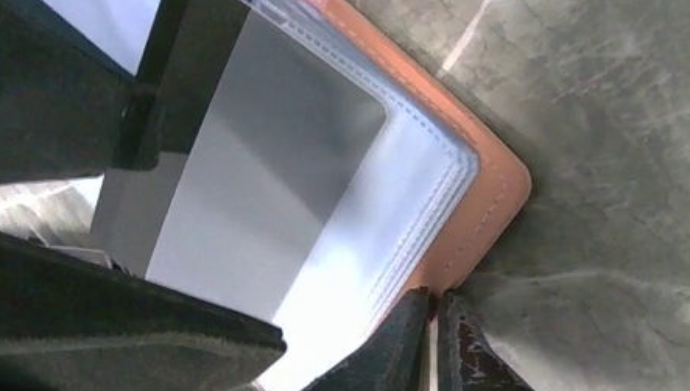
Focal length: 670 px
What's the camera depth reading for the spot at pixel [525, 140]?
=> 12.7 cm
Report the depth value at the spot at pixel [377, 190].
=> 14.8 cm
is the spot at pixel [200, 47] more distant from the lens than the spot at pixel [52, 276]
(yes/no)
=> yes
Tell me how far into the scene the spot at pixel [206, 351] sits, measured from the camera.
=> 12.1 cm
